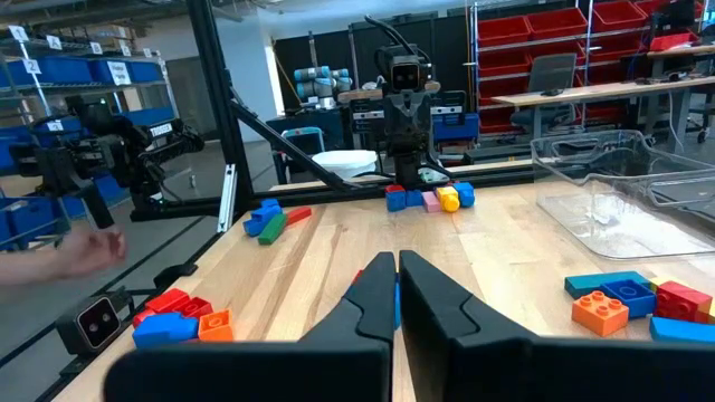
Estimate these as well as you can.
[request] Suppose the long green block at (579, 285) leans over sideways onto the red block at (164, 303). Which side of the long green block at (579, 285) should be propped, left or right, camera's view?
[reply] Left.
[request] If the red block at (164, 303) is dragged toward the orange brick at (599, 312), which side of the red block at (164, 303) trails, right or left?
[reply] Left.
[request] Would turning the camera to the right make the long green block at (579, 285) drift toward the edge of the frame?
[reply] No.
